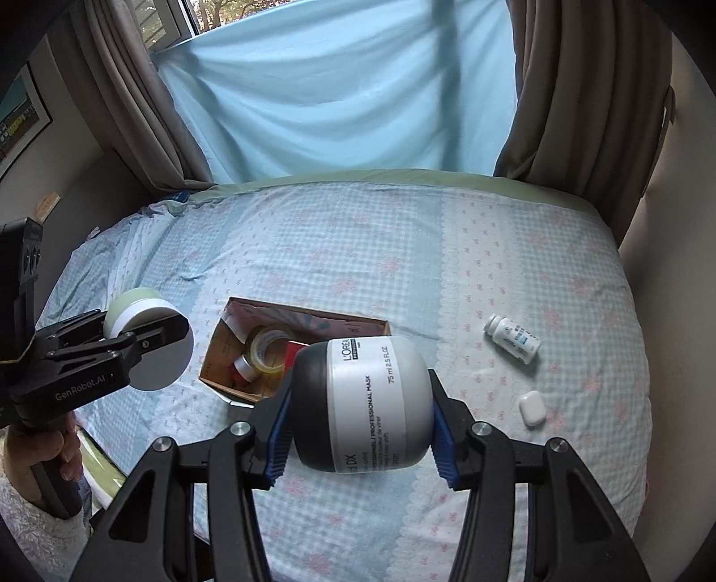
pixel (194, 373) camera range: 0.530m
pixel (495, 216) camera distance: 0.577m
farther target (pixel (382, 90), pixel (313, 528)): pixel (382, 90)
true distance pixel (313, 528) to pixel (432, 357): 0.366m
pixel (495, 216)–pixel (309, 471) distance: 0.669m
